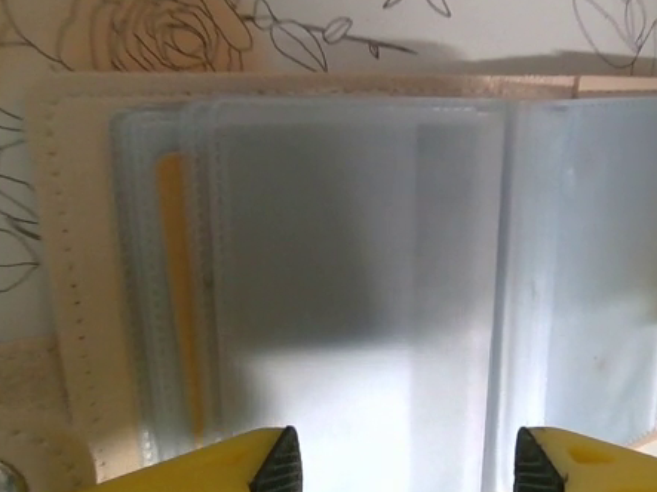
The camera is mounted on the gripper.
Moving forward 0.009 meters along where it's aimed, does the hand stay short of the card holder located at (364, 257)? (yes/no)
yes
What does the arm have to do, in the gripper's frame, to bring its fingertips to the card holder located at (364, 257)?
0.008 meters to the left / 0.024 meters up / 0.023 meters forward
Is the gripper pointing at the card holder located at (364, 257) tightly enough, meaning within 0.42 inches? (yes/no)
no
